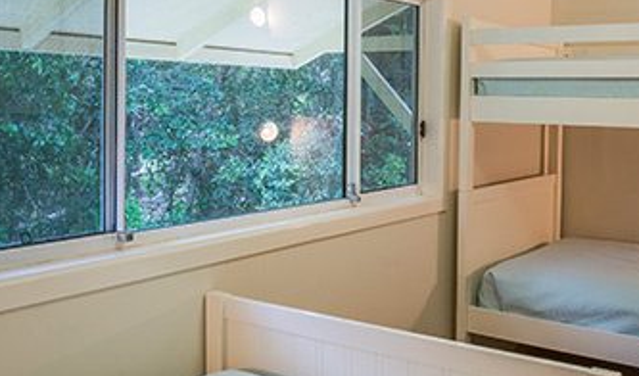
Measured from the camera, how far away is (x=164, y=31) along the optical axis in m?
2.46

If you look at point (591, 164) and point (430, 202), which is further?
point (591, 164)

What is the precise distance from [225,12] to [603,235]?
2788mm

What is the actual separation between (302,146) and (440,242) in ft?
3.02

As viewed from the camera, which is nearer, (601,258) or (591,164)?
(601,258)

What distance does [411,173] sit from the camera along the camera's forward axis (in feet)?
11.8

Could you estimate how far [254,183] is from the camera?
2799 mm

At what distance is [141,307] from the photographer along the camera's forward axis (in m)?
2.23

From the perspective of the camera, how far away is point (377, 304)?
319 cm

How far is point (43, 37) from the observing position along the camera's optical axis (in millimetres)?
2106

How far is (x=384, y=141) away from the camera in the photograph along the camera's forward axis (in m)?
3.44

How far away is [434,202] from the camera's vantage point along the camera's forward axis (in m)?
3.52

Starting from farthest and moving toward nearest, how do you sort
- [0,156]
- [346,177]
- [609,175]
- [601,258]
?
[609,175] → [601,258] → [346,177] → [0,156]

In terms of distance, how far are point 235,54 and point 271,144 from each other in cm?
33

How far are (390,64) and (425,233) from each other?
2.37ft

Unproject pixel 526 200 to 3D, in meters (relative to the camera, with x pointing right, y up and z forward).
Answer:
(1.06, -0.06, 4.15)

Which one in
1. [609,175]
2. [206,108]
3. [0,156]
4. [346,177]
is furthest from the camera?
[609,175]

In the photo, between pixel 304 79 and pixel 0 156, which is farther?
pixel 304 79

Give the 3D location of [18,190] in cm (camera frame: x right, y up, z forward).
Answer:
(-72, -1, 205)

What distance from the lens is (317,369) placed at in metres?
2.12

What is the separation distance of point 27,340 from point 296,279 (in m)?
1.01

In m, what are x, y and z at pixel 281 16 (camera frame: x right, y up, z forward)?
(-0.13, 0.60, 2.94)

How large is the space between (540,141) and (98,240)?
2.83 metres
